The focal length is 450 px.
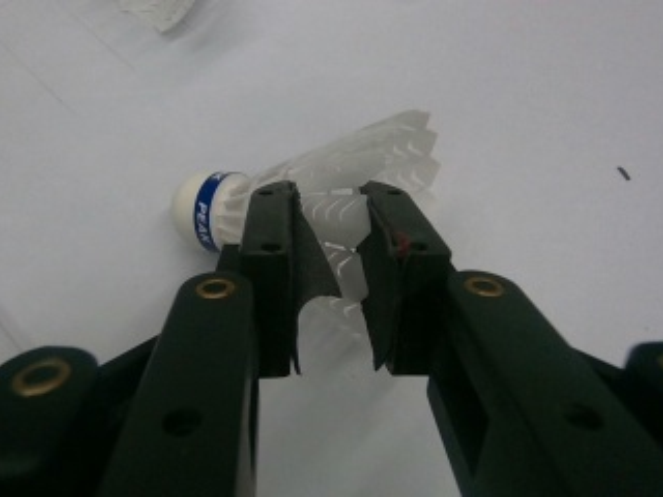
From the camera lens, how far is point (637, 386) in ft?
0.218

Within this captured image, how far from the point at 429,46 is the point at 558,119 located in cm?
6.0

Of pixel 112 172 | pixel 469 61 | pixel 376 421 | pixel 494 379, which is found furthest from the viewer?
pixel 469 61

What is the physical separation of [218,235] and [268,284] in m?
0.051

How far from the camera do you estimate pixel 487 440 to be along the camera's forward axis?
0.215ft

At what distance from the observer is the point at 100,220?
15.4cm

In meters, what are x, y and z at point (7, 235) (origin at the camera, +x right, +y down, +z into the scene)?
(-0.113, -0.005, 0.149)

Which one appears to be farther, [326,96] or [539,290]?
[326,96]

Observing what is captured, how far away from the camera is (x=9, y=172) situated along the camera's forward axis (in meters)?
0.158

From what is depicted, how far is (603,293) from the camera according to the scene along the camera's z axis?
0.517 ft

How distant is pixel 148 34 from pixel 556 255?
0.184 metres

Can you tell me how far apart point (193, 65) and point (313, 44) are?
0.051m

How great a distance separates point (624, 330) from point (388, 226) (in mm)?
108

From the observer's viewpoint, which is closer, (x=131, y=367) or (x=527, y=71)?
(x=131, y=367)

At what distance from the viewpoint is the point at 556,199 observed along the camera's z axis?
0.169m

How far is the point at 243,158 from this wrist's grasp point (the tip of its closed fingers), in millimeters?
73

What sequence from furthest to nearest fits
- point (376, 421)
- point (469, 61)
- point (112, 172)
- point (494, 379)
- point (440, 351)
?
point (469, 61) > point (112, 172) > point (376, 421) > point (440, 351) > point (494, 379)

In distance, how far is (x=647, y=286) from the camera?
0.160 metres

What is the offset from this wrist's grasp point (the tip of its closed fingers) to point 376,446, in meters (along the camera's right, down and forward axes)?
(0.015, 0.064, 0.027)

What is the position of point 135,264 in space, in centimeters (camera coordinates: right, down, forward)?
(-6.7, 0.5, 14.9)

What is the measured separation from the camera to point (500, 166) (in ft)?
0.568

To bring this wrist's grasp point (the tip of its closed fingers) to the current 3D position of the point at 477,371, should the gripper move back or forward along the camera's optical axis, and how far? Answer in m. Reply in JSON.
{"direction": "back", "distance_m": 0.039}

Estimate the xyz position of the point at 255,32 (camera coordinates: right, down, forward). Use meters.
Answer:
(-0.032, -0.092, 0.190)

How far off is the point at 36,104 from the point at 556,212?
203mm

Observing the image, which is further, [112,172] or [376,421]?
[112,172]

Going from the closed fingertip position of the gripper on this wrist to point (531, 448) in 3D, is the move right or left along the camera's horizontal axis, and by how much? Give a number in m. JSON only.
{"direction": "right", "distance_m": 0.026}

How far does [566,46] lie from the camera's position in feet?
0.648
